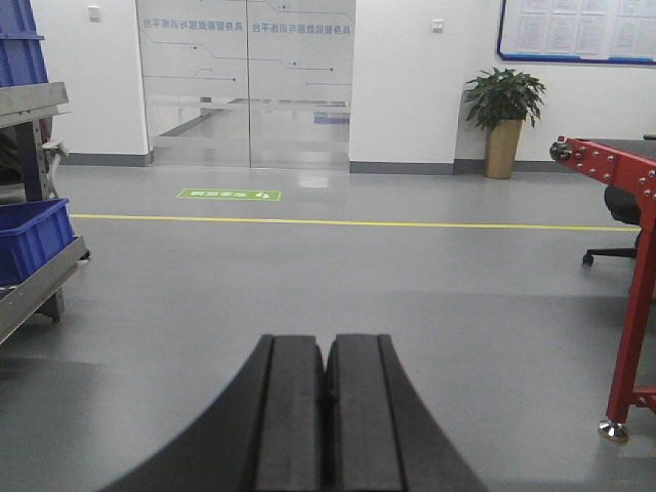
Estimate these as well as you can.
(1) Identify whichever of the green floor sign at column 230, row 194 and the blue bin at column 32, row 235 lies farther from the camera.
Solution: The green floor sign.
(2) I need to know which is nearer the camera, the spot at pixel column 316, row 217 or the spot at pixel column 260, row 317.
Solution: The spot at pixel column 260, row 317.
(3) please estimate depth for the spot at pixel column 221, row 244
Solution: About 2.82 m.
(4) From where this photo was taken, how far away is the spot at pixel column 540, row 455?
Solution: About 1.39 m.
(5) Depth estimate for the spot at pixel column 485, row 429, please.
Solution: About 1.48 m.
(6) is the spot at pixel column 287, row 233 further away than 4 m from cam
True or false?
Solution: False.
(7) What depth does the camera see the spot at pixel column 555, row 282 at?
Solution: About 2.47 m.
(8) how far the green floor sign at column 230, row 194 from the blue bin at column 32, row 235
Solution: About 2.27 m.
